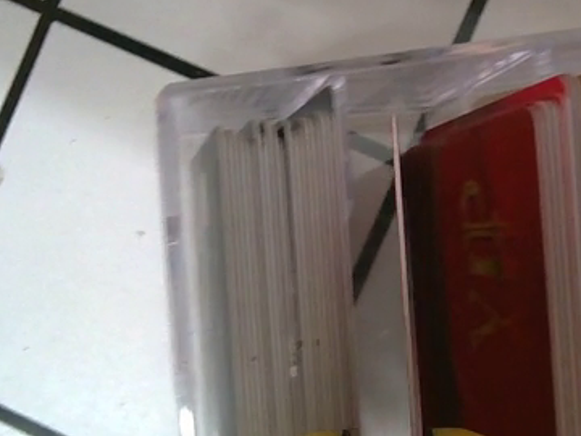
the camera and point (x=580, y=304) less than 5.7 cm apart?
no
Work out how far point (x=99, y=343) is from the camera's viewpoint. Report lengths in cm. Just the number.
16.9
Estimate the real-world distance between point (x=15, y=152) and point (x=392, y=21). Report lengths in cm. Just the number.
10.2
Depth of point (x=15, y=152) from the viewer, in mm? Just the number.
174
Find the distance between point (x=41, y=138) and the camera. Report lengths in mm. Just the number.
172
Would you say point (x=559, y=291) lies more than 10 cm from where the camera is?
no
